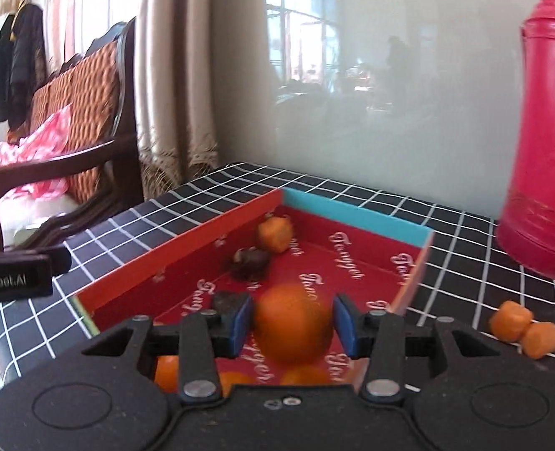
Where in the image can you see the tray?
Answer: x=199, y=229
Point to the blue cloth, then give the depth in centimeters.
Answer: can't see any blue cloth
